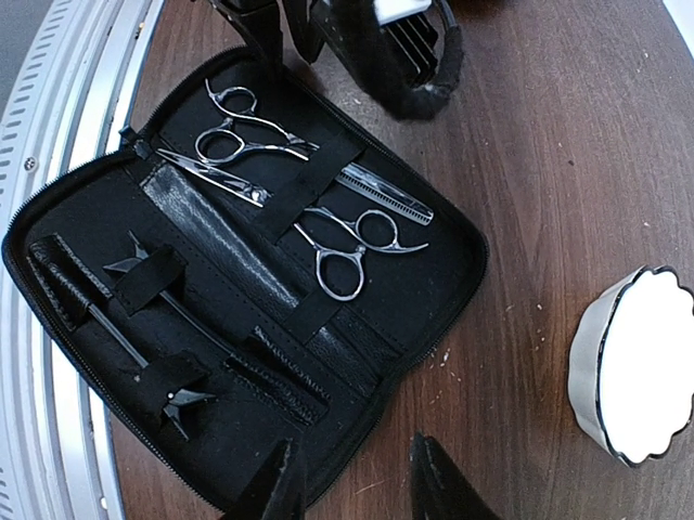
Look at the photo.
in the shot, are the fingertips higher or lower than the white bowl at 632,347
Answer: lower
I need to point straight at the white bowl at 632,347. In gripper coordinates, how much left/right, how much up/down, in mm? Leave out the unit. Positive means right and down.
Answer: [173, 36]
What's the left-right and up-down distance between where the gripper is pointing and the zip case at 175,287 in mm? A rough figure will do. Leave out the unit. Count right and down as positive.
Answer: [-93, -3]
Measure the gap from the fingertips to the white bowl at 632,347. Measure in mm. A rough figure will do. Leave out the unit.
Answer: 193
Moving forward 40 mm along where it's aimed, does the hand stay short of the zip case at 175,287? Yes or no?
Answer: yes
